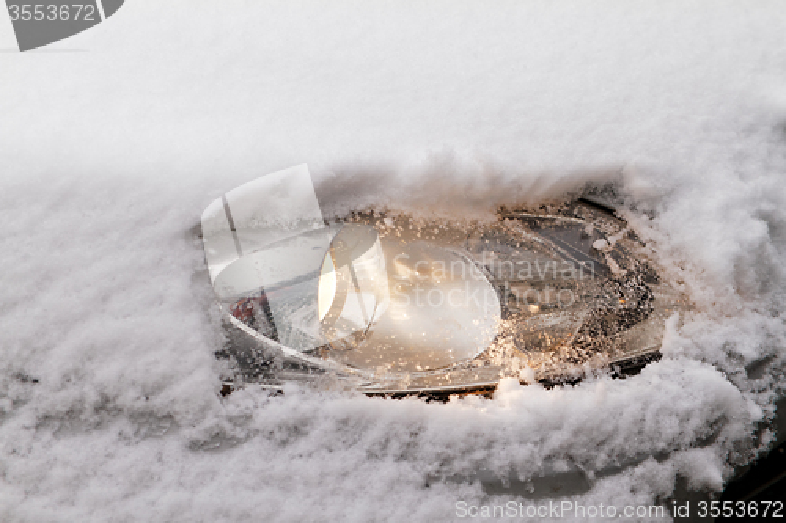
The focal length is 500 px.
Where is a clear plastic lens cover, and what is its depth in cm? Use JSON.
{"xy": [429, 291], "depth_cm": 47.6}
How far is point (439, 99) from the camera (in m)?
0.58
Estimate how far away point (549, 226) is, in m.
0.52
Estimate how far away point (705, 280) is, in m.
0.46
